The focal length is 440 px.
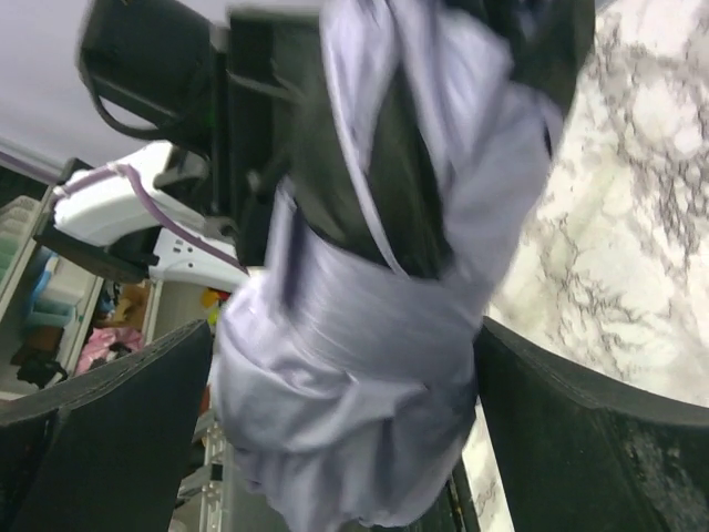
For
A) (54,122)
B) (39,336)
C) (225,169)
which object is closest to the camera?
(225,169)

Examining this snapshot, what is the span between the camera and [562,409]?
0.081 meters

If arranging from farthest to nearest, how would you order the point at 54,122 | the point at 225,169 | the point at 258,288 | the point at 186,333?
the point at 54,122 > the point at 225,169 > the point at 186,333 > the point at 258,288

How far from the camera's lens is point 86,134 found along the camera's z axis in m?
0.667

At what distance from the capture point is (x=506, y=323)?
50.9cm

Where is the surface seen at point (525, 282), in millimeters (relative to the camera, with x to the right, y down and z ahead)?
(198, 16, 510)

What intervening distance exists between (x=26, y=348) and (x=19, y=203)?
2.483 ft

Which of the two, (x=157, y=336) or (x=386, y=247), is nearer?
(x=386, y=247)

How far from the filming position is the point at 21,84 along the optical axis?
604mm

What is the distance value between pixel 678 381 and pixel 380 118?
41.6 centimetres

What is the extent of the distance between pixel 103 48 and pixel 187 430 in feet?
0.607

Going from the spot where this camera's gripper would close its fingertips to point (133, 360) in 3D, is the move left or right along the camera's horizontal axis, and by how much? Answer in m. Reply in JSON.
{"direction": "left", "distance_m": 0.048}

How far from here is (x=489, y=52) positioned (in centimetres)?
6.7

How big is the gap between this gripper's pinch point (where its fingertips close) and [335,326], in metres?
0.056

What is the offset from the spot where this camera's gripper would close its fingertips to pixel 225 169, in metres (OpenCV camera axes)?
(-0.052, -0.063, 0.042)

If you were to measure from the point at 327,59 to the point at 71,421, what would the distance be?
0.262ft

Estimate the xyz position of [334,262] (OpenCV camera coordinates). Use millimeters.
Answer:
(-5, -1, 90)

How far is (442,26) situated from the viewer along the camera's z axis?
6.8 centimetres

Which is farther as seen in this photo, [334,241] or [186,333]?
[186,333]

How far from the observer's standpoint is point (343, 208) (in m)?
0.084

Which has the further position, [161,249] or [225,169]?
[161,249]

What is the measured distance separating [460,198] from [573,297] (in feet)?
1.445

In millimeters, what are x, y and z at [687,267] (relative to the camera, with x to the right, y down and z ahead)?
(301, -1, 392)

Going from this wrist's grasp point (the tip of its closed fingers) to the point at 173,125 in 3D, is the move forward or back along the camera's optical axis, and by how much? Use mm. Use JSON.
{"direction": "forward", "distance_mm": 98}

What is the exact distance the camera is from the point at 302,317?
0.321 feet

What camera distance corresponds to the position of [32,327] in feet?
6.758
